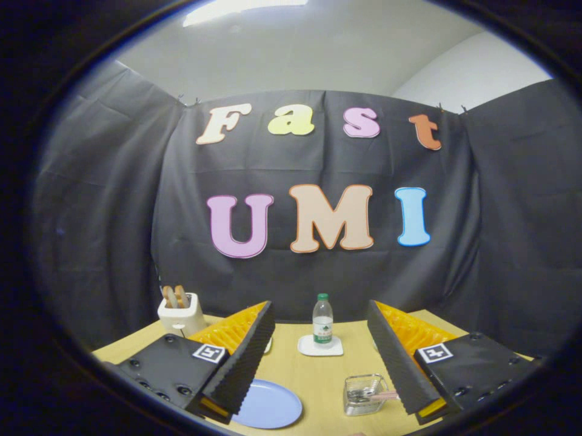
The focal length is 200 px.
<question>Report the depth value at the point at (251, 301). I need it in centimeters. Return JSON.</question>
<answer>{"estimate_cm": 76.1}</answer>
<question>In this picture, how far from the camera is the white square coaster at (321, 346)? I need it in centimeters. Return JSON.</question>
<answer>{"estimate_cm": 47.2}</answer>
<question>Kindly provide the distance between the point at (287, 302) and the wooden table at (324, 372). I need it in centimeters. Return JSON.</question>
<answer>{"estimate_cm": 39.9}</answer>
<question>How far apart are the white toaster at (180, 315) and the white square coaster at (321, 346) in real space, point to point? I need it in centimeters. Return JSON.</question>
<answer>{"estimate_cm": 42.3}</answer>
